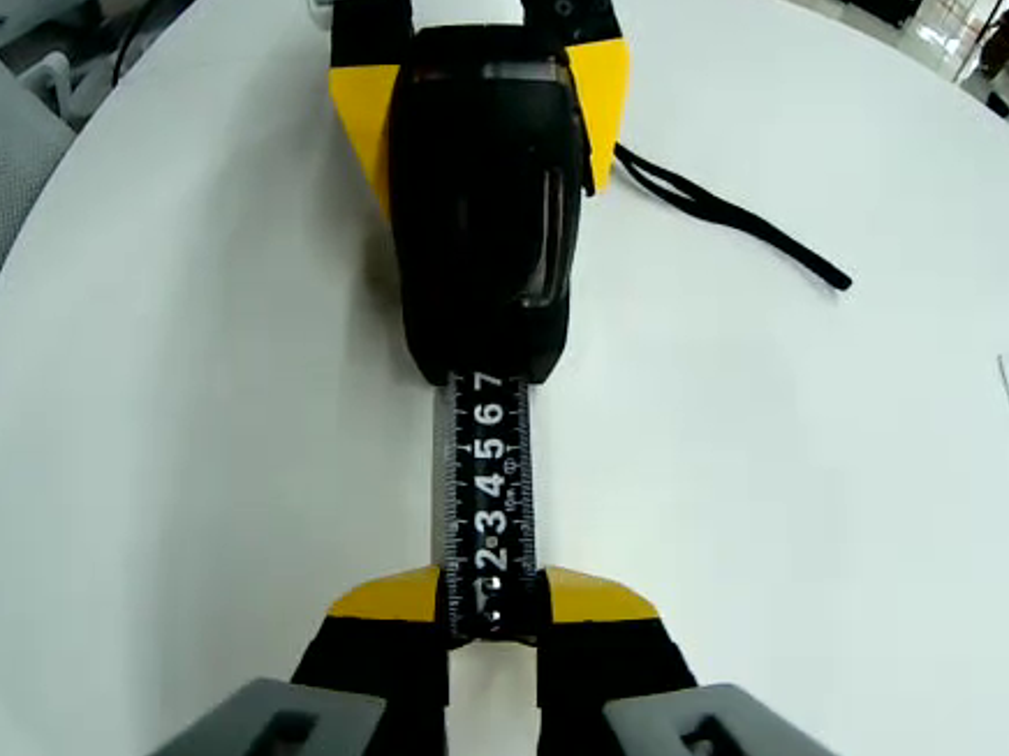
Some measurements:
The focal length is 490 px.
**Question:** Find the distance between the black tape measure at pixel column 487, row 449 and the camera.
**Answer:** 12.7 cm

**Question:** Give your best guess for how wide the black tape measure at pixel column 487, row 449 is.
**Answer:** 2.3 cm

